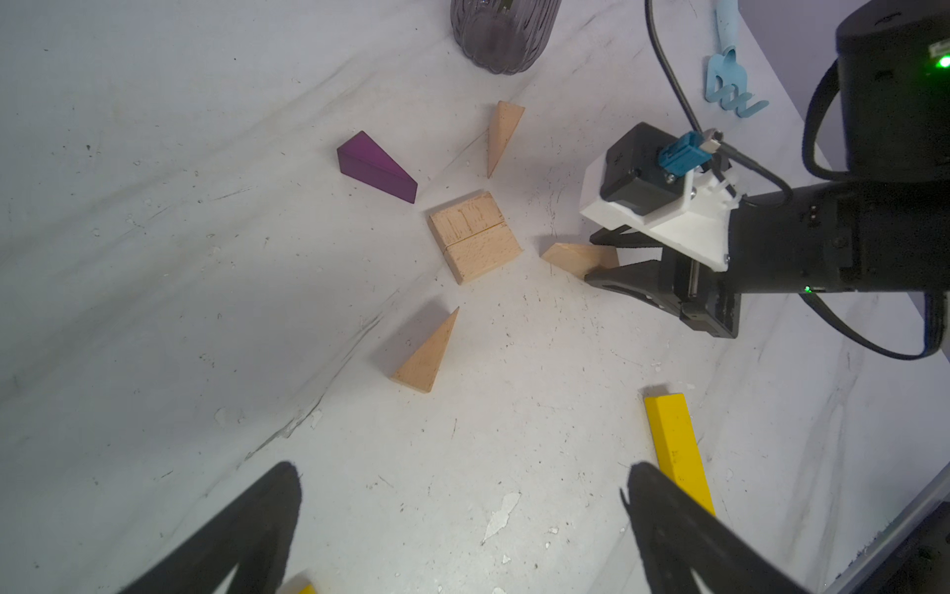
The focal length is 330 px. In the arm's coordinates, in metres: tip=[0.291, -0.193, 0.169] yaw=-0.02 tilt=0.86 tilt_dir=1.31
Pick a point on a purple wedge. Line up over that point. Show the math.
Purple wedge: pixel (374, 167)
Going straight down, the gripper lands at: (412, 450)
Gap right in the image ≈ -0.042 m
Gap up in the image ≈ 0.184 m
Image right, in the arm's axes = (cos(yaw), sin(yaw)) = (cos(-0.02), sin(-0.02)) = (1.000, -0.020)
Image up, in the arm's axes = (-sin(yaw), cos(yaw)) = (0.020, 1.000)
Move = gap right × image right + gap up × image up = -0.042 × (1.000, -0.020) + 0.184 × (0.020, 1.000) = (-0.038, 0.185) m
New position = tip + move = (0.291, -0.193) + (-0.038, 0.185) = (0.253, -0.008) m
Length of the move = √((-0.038)² + 0.185²) = 0.189 m
Lined up to begin with (within 0.02 m)? 0.189 ≥ 0.02, so no
